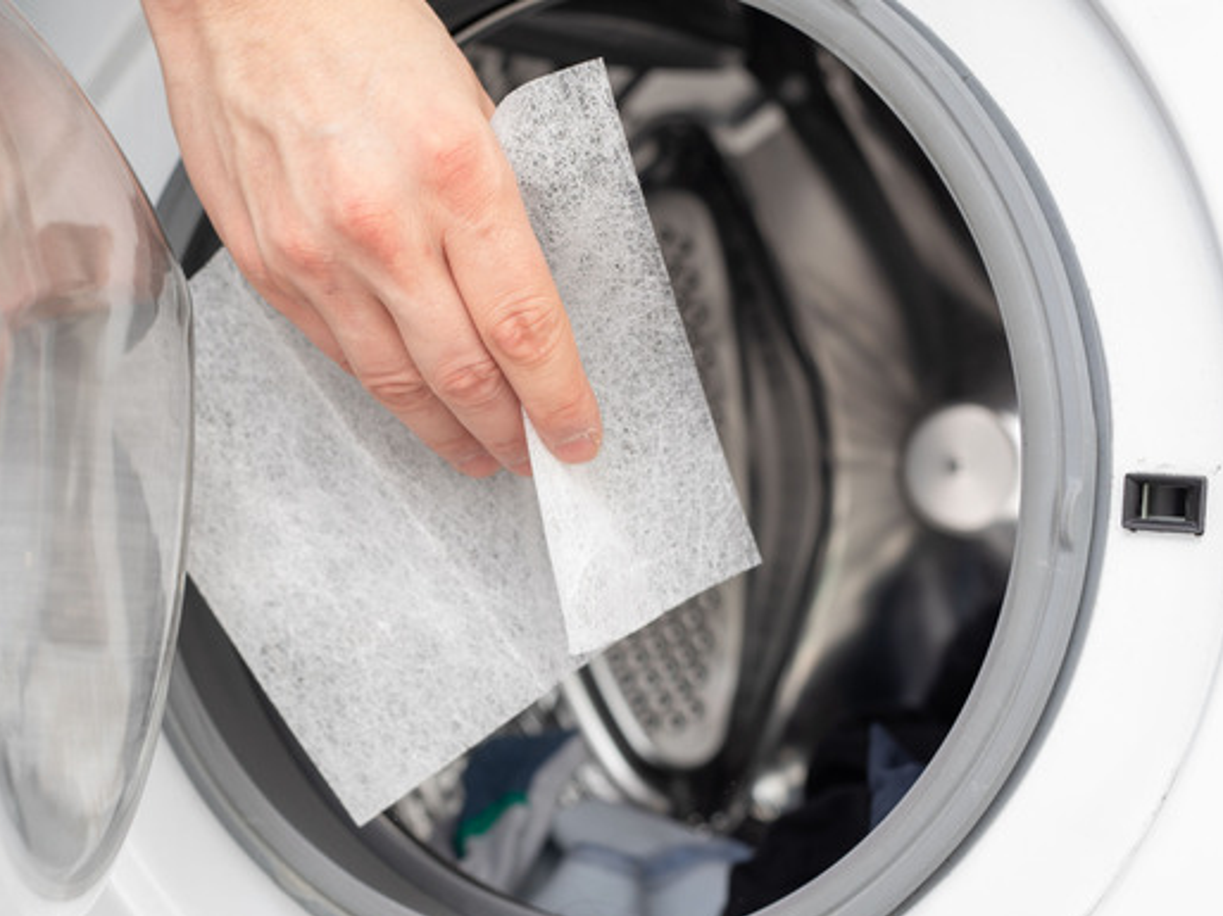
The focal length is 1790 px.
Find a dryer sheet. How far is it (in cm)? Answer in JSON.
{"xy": [446, 548], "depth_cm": 51.5}
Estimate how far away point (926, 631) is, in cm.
69.5
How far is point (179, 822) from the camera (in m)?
0.510
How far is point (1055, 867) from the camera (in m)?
0.404
